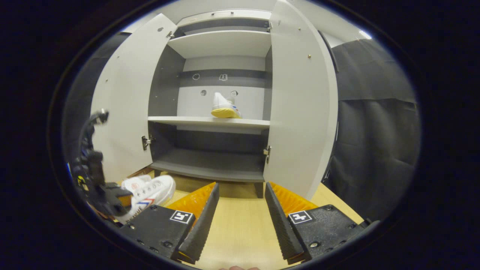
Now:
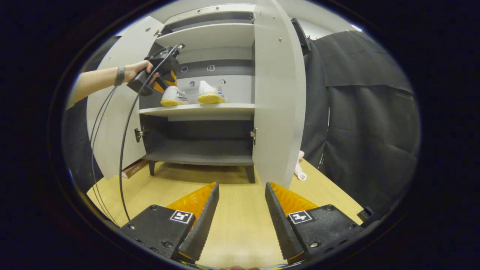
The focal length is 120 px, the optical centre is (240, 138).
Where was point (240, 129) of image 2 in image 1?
[251, 143]
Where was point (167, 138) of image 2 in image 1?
[175, 146]
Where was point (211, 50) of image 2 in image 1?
[224, 58]
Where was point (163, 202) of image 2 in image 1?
hidden
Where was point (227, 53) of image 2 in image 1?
[241, 62]
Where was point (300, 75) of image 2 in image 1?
[331, 104]
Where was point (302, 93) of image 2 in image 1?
[331, 125]
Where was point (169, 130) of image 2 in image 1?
[177, 138]
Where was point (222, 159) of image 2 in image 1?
[232, 175]
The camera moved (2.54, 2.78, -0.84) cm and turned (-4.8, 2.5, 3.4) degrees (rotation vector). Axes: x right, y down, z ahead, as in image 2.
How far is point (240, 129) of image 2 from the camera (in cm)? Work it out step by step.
Same point in image 1: (251, 143)
Lens distortion: small
Without the rotation = (251, 143) rotated by (4.8, -2.5, -3.4) degrees = (246, 132)
Disparity in x = 246 - 240 = 6 px, too small to triangulate
Depth ≈ 65.2 cm
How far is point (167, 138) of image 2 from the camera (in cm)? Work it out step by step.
Same point in image 1: (175, 146)
Lens distortion: too large to triangulate
Depth ≈ 61.4 cm
